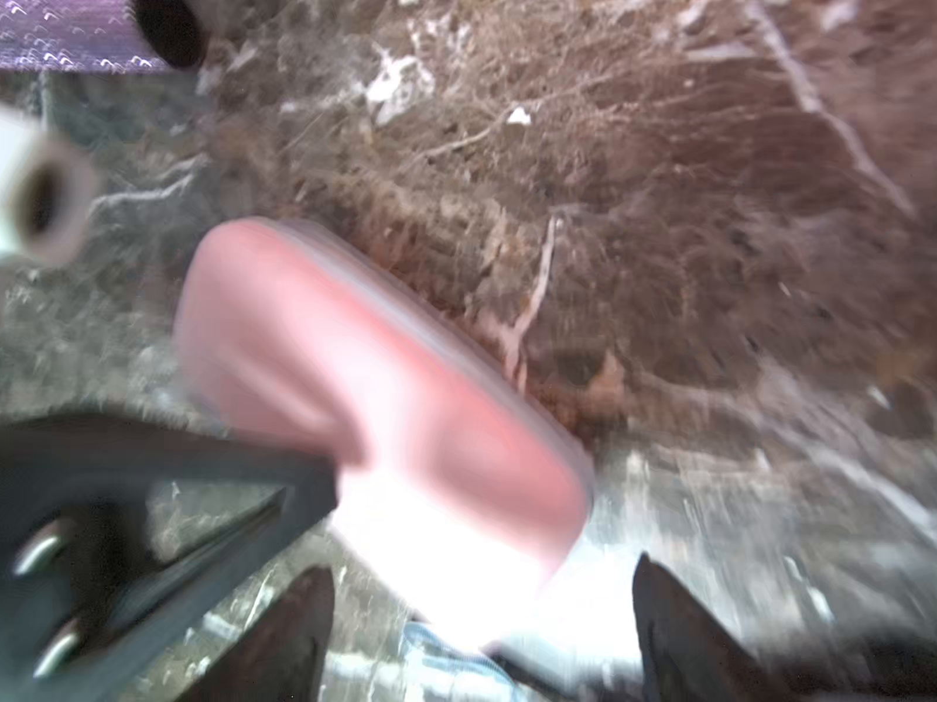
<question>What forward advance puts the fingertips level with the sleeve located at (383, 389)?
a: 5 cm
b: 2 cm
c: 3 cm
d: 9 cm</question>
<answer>a</answer>
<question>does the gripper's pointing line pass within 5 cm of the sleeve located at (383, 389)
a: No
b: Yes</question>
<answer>b</answer>
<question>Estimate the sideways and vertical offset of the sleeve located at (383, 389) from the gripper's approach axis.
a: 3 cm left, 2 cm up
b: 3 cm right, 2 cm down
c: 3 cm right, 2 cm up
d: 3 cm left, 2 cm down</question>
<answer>a</answer>
